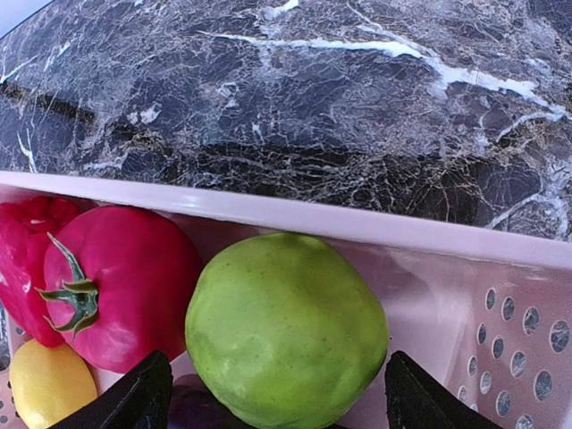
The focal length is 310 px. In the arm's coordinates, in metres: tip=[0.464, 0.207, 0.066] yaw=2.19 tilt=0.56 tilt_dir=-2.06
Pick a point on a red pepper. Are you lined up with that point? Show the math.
Red pepper: pixel (27, 222)
Where the gripper would land: (278, 370)
Offset right in the picture ≈ -0.142 m
Offset up in the picture ≈ 0.050 m
Picture right, in the arm's axes = (cos(yaw), sin(yaw)) = (cos(2.19), sin(2.19)) = (-0.580, 0.814)
Picture up, in the arm's axes = (-sin(yaw), cos(yaw)) = (-0.814, -0.580)
Move = offset right * picture right + offset up * picture up = -0.142 * (-0.580, 0.814) + 0.050 * (-0.814, -0.580) = (0.042, -0.145) m
Target = tip + move = (0.464, 0.207) + (0.042, -0.145) = (0.506, 0.062) m
Distance to move = sqrt(0.042^2 + (-0.145)^2) = 0.151 m
Lined up (within 0.02 m)? 0.151 >= 0.02, so no
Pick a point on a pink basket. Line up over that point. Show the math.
Pink basket: pixel (474, 299)
Where the gripper would land: (278, 370)
Offset right in the picture ≈ 0.080 m
Offset up in the picture ≈ 0.014 m
Picture right, in the arm's axes = (cos(yaw), sin(yaw)) = (cos(2.19), sin(2.19)) = (-0.580, 0.814)
Picture up, in the arm's axes = (-sin(yaw), cos(yaw)) = (-0.814, -0.580)
Move = offset right * picture right + offset up * picture up = 0.080 * (-0.580, 0.814) + 0.014 * (-0.814, -0.580) = (-0.058, 0.057) m
Target = tip + move = (0.464, 0.207) + (-0.058, 0.057) = (0.406, 0.264) m
Distance to move = sqrt((-0.058)^2 + 0.057^2) = 0.081 m
Lined up to begin with (within 0.02 m)? 0.081 >= 0.02, so no
